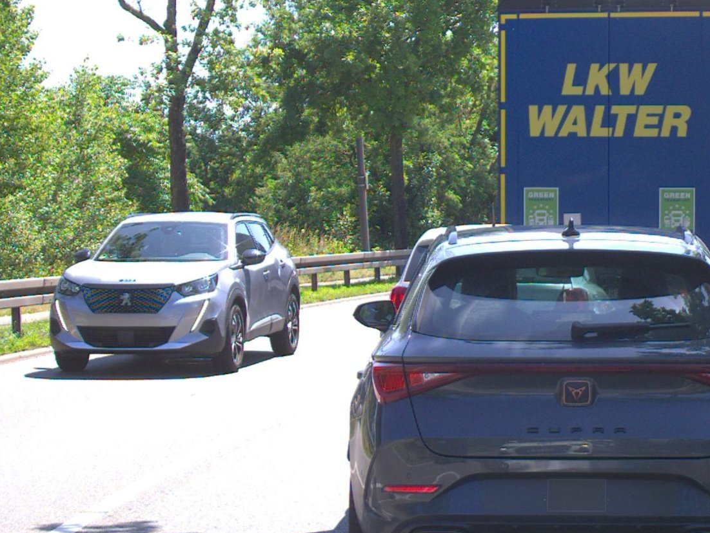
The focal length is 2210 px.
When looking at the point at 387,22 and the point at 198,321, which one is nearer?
the point at 198,321

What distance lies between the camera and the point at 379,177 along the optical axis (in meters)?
53.9

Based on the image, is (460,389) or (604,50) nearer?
(460,389)

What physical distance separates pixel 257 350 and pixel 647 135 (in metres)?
5.74

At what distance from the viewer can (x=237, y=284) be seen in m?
21.7

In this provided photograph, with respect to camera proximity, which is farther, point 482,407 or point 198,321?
point 198,321

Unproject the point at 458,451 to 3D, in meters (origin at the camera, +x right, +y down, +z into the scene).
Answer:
(0.37, 0.65, 7.80)

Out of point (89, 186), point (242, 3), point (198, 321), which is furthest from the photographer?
point (89, 186)

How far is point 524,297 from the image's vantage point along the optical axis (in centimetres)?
796

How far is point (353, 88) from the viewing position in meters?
46.9

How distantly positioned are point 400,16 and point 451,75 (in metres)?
2.92

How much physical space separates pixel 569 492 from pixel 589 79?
17.7m

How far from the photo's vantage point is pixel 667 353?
7748mm

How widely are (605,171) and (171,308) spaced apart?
19.8 feet

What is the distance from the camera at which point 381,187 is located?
53838 millimetres

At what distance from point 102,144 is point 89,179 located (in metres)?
1.82

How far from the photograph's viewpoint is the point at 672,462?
303 inches

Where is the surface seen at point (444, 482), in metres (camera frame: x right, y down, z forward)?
(0.32, 0.76, 7.89)

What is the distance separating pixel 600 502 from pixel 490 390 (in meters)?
0.55

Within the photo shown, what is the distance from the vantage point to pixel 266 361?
21887 millimetres

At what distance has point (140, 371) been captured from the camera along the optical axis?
21446mm

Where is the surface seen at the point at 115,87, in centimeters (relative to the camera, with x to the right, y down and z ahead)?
(-491, -364, 4537)

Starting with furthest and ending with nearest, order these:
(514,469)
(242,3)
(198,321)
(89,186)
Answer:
(89,186) → (242,3) → (198,321) → (514,469)
